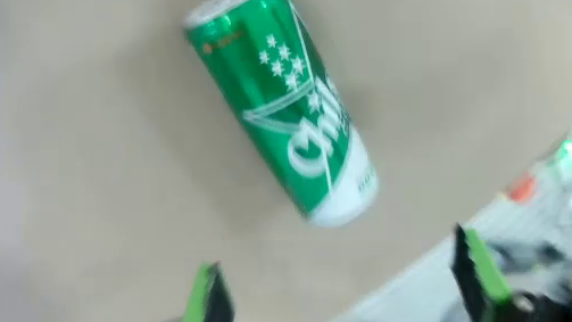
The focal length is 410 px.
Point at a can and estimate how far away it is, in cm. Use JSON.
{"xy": [281, 97], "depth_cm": 18.6}
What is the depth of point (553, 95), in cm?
32.9
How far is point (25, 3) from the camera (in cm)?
16.8
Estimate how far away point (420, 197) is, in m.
0.311
